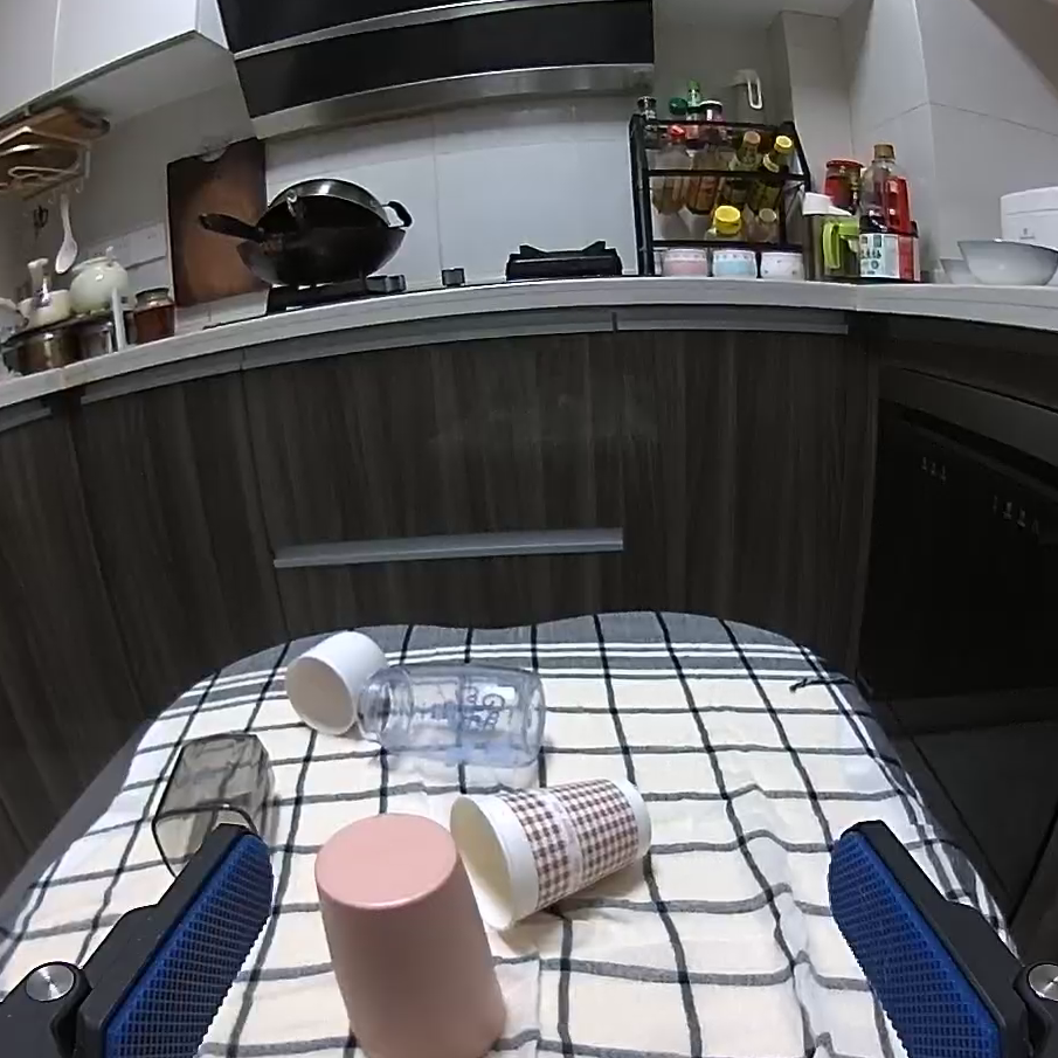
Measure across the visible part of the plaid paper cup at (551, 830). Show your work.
Physical span ≈ 6.0 cm
Edges: (535, 787), (576, 894)
Apparent span = sqrt((576 - 535)^2 + (894 - 787)^2) = 115 px
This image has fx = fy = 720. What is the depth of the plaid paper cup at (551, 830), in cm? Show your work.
Distance = focal length * physical span / apparent span = 720 * 6.0 / 115 = 37.6 cm
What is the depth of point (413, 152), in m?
1.35
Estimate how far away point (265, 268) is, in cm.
117.7
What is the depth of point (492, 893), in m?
0.38
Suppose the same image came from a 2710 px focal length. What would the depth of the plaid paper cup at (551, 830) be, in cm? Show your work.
Distance = focal length * physical span / apparent span = 2710 * 6.0 / 115 = 141.4 cm
